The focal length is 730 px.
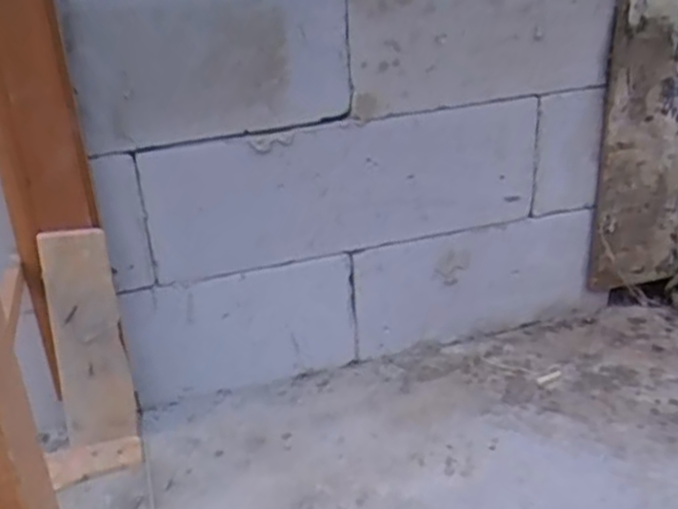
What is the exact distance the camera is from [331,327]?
119.2cm

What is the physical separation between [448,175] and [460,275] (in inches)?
7.43

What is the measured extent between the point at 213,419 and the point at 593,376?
611mm

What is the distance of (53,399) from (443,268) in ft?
2.135

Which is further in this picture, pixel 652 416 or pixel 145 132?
pixel 652 416

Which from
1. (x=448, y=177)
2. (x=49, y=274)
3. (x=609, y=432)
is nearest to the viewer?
(x=49, y=274)

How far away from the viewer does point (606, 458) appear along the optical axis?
999mm

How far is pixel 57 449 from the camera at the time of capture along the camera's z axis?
1071 millimetres

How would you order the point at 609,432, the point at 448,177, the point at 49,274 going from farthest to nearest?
the point at 448,177 → the point at 609,432 → the point at 49,274

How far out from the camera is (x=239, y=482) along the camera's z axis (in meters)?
0.987

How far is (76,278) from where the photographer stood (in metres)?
0.946

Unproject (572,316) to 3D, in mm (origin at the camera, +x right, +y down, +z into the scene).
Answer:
(424, 113, 1347)

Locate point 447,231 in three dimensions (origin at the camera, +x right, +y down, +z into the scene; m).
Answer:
(0.178, -0.038, 1.209)

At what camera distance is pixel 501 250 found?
1264mm

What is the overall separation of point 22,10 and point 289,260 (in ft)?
1.670

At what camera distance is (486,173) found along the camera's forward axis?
1182mm

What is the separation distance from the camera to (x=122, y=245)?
102.4 cm

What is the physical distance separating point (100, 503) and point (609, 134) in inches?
37.87

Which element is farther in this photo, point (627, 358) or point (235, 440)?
point (627, 358)

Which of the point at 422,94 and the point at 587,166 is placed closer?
the point at 422,94

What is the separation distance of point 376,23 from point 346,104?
0.384ft

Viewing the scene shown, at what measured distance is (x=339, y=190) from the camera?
3.604ft

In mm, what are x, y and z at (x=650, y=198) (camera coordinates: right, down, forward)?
(537, -96, 1284)
